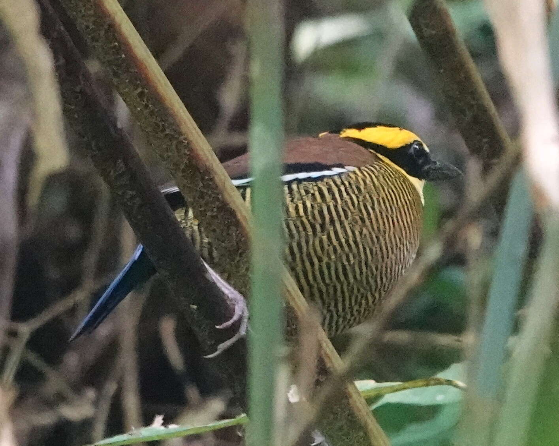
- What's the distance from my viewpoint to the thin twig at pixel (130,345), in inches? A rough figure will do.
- I'd say 25 inches.
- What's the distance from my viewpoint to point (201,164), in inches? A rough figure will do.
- I'd say 15 inches.
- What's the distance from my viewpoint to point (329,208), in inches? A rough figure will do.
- I'd say 21 inches.
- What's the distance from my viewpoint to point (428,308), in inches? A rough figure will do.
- I'd say 28 inches.
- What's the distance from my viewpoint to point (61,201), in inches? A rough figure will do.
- I'd say 27 inches.
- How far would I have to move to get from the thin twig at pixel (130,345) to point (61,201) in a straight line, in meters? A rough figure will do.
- That's roughly 0.11 meters.
